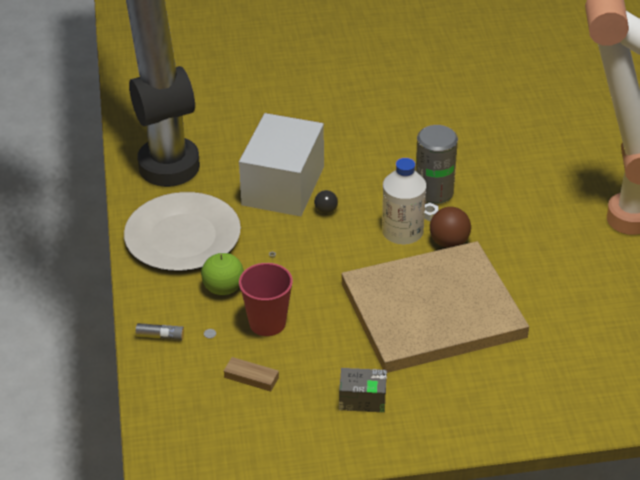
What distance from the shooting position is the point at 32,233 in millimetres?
3374

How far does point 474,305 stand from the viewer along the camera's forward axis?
6.883 feet

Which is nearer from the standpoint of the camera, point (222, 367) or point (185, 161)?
point (222, 367)

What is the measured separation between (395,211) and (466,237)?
120 mm

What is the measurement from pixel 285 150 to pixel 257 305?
1.107ft

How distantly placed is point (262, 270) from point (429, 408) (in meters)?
0.326

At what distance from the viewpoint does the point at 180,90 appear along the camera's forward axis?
7.382ft

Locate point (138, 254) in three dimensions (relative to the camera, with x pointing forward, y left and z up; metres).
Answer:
(2.203, 0.288, -0.023)

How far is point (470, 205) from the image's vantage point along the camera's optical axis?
2.306 metres

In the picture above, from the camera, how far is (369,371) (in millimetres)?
1976

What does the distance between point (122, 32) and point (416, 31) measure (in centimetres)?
56.9

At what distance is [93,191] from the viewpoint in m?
3.488

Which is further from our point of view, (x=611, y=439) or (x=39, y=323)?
(x=39, y=323)

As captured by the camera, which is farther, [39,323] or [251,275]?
[39,323]

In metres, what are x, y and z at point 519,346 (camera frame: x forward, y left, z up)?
(2.070, -0.297, -0.159)

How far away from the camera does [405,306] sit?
209.7cm

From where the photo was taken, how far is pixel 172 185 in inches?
92.21
